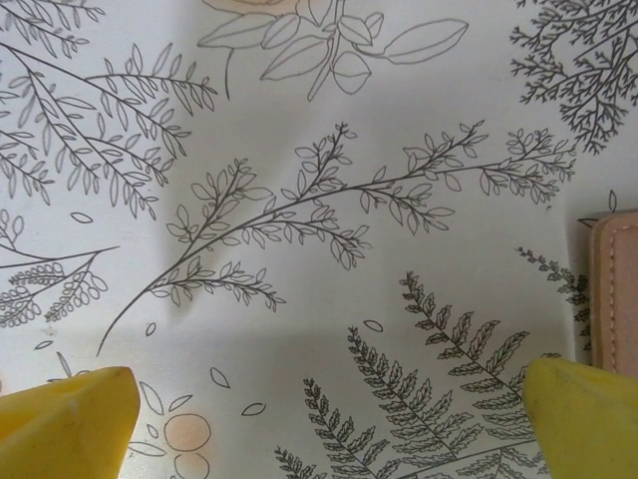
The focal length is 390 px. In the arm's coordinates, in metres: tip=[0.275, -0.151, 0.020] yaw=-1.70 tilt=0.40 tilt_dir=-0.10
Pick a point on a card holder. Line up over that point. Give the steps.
Card holder: at (614, 235)
Where the gripper would land: (330, 370)
Offset right in the image ≈ 0.070 m
Offset up in the image ≈ 0.034 m
Image right, in the arm's axes = (cos(yaw), sin(yaw)) = (cos(-1.70), sin(-1.70)) = (-0.129, -0.992)
Image up, in the arm's axes = (-sin(yaw), cos(yaw)) = (0.992, -0.129)
Move = offset right × image right + offset up × image up = 0.070 × (-0.129, -0.992) + 0.034 × (0.992, -0.129) = (0.025, -0.074) m
Goal = tip + move = (0.275, -0.151) + (0.025, -0.074) = (0.300, -0.225) m
Length of the move = √(0.025² + (-0.074)²) = 0.078 m
Lined up already (within 0.02 m)? 0.078 ≥ 0.02, so no
